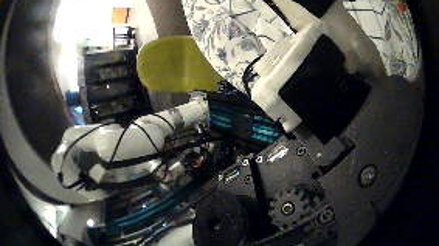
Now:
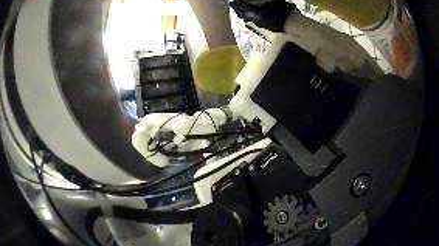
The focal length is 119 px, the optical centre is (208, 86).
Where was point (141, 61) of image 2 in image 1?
[89, 58]
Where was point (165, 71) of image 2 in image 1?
[113, 70]
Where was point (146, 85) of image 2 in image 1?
[94, 86]
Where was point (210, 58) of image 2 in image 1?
[159, 53]
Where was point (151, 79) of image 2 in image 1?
[99, 79]
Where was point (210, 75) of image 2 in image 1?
[158, 72]
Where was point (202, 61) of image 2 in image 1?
[149, 57]
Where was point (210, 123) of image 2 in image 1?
[149, 140]
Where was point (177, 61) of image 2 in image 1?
[126, 57]
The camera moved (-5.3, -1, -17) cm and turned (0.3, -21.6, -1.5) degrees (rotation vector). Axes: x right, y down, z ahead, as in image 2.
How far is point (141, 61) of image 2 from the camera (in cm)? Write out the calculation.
Match in image 1: (89, 58)
Lens distortion: too large to triangulate
Depth ~ 343.9 cm
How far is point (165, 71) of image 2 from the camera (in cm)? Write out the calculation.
Match in image 1: (113, 70)
Lens distortion: too large to triangulate
Depth ~ 366.2 cm
